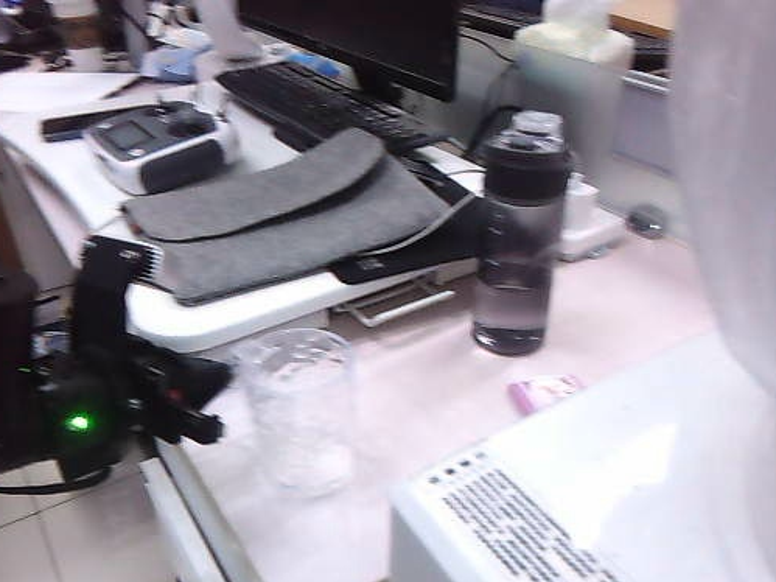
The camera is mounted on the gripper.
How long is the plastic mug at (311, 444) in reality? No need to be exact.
The true length of the plastic mug at (311, 444), not its pixel size, is 5 in.
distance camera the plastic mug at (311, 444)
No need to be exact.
The plastic mug at (311, 444) sits 19 in from the camera.
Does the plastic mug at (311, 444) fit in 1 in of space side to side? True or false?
False.
